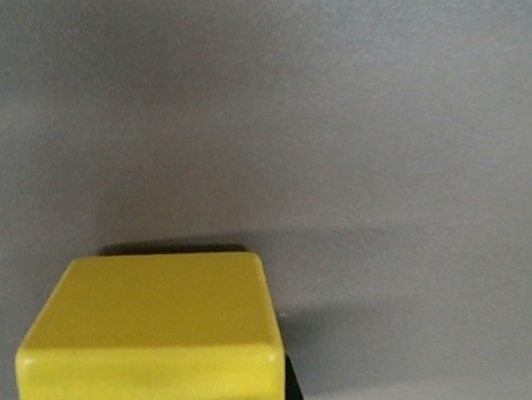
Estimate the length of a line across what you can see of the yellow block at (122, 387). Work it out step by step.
True span ≈ 5.0 cm
Edges: (19, 387), (283, 387)
Apparent span = 283 - 19 = 264 px
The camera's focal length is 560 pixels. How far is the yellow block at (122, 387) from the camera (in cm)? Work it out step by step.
Depth = focal length × true span / apparent span = 560 × 5.0 / 264 = 10.6 cm
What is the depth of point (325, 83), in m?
0.137
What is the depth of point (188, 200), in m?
0.147
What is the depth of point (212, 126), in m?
0.140
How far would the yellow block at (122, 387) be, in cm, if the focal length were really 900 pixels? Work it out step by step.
Depth = focal length × true span / apparent span = 900 × 5.0 / 264 = 17.0 cm
